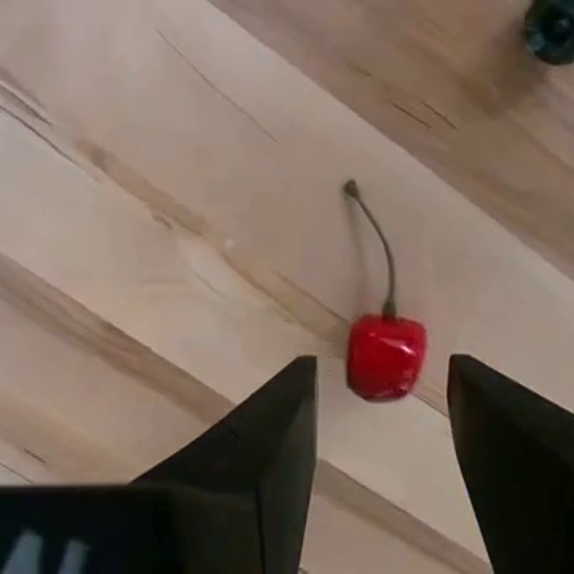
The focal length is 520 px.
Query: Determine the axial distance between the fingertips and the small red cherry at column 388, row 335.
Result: Roughly 21 millimeters.
